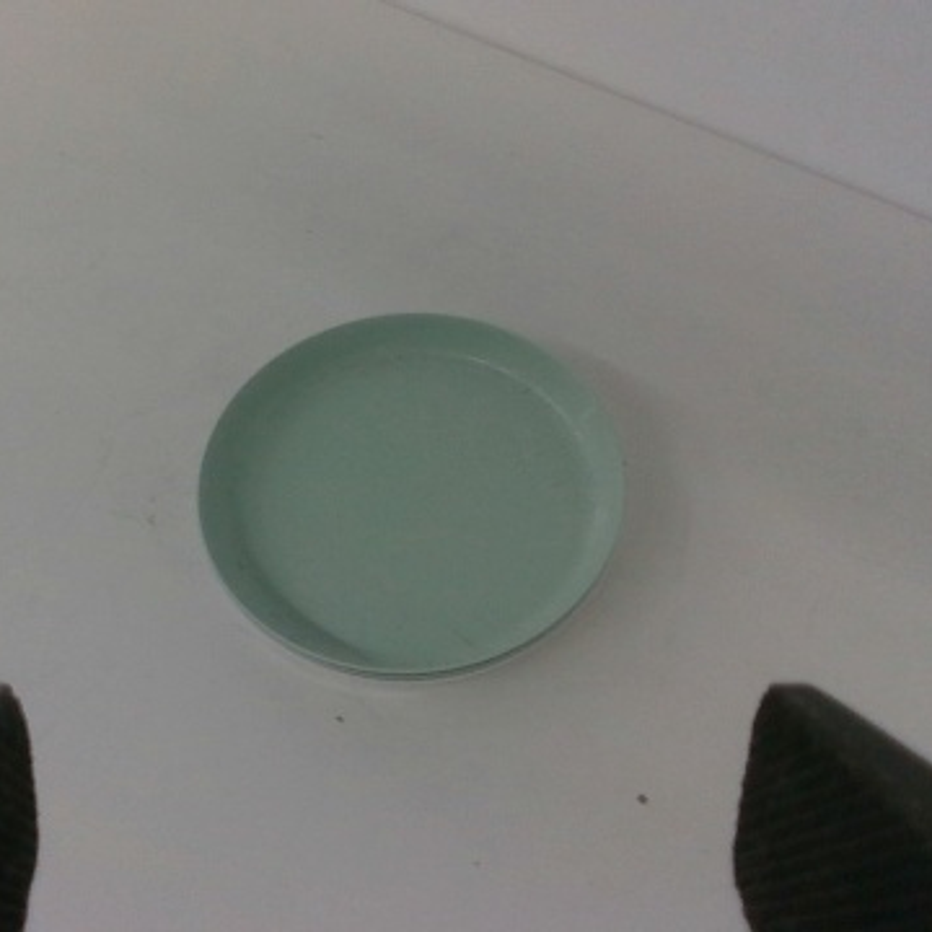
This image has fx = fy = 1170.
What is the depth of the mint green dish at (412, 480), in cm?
51.8
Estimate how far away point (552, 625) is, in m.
0.475
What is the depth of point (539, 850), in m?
0.440
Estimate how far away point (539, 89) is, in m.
0.681
